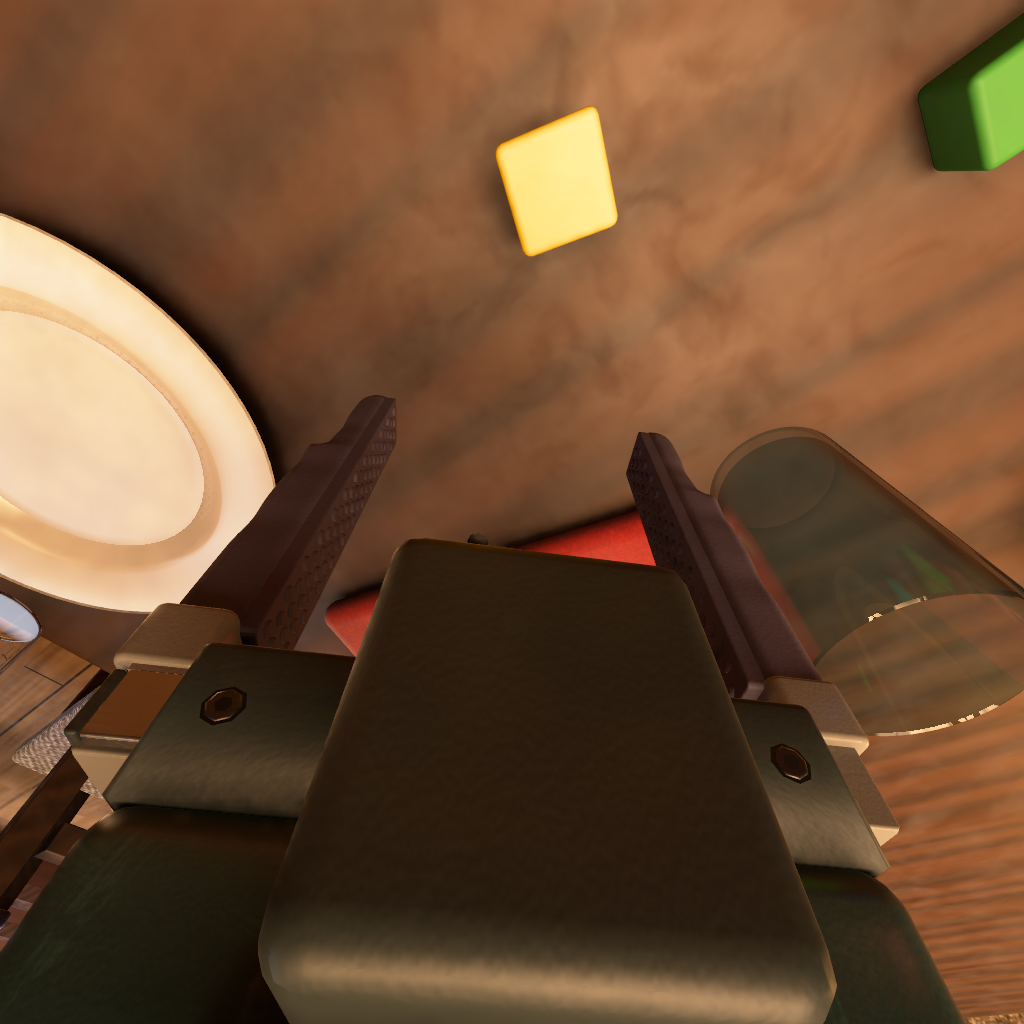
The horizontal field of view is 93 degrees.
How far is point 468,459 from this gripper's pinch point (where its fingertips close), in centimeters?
9.3

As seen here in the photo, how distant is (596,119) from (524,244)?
40 mm

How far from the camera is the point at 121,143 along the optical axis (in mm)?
184

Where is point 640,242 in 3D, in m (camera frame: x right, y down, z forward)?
(0.052, -0.109, 0.197)

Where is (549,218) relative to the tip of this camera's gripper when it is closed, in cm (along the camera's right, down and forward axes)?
(1.1, -7.3, -0.2)

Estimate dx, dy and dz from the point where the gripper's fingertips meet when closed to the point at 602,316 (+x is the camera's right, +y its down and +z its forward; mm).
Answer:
(38, -60, 47)

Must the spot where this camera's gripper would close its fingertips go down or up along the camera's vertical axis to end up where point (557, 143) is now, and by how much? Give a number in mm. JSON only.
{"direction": "up", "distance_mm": 90}

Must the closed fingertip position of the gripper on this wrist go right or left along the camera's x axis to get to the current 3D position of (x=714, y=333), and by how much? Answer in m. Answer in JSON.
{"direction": "right", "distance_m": 0.089}

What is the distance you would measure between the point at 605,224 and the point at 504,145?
1.59 inches

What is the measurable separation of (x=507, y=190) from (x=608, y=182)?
0.108 feet

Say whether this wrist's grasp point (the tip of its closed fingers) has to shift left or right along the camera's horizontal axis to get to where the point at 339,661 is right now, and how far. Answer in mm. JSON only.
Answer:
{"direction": "left", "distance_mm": 23}

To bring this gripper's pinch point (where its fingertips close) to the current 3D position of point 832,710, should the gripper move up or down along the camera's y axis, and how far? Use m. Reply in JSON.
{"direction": "down", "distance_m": 0.057}

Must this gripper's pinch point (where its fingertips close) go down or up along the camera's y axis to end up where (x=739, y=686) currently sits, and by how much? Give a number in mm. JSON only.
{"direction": "down", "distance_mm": 56}

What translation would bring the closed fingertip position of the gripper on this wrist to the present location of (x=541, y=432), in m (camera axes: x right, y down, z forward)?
(0.014, -0.015, 0.079)

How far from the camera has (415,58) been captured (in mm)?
168

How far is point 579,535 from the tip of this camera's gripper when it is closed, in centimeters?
11.1

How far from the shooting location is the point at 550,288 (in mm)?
208

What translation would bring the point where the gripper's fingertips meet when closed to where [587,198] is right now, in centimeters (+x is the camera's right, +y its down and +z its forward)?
(2.4, -7.8, -0.6)

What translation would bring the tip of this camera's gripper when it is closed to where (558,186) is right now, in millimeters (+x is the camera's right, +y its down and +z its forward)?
(14, -81, -7)

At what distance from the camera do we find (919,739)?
38.5cm
